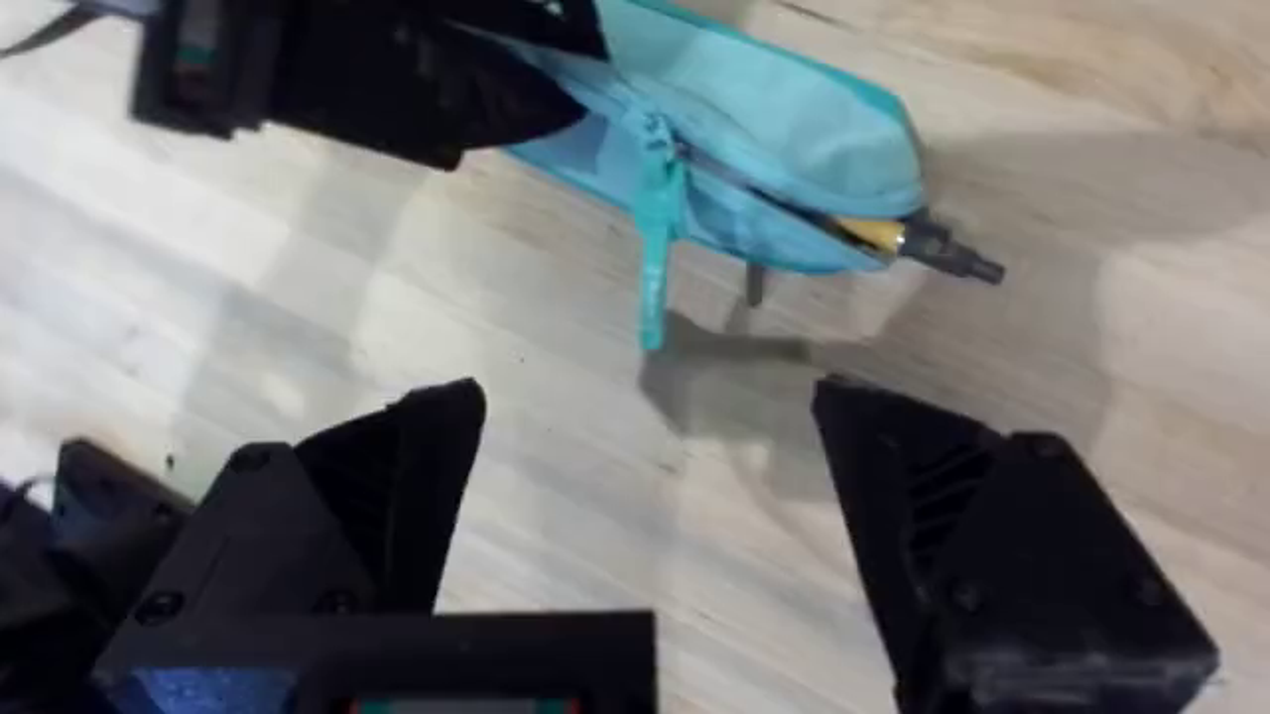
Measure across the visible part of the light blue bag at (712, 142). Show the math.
Actual size ≈ 12.0 cm
Edge pixels: (584, 189), (875, 85)
Size in pixels = √((875 - 584)² + (189 - 85)²) = 309 px
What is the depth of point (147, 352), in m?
0.450
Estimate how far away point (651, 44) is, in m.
0.263
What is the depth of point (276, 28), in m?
0.170
